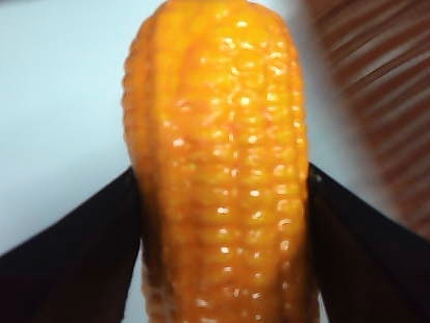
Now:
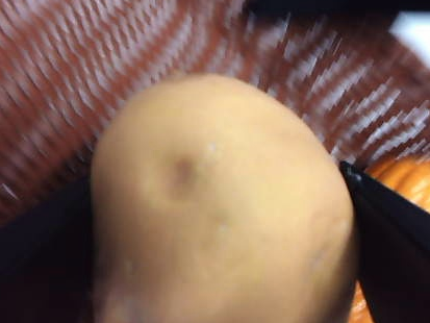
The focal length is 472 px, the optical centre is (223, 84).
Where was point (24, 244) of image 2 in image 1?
on the gripper
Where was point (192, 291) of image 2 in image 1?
out of view
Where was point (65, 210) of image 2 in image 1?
on the gripper
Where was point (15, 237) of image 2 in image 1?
on the gripper
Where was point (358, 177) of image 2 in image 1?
on the gripper
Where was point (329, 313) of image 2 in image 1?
on the gripper
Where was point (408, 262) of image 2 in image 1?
on the gripper
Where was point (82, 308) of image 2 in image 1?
on the gripper
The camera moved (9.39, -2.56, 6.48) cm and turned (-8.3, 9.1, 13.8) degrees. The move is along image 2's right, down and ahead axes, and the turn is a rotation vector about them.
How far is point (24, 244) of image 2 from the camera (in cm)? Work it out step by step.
Same point in image 1: it moves with the camera, so can't triangulate
Estimated depth ≈ 8.7 cm
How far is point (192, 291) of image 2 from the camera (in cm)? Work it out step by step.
Same point in image 1: out of view, so can't triangulate
Estimated depth ≈ 7.8 cm
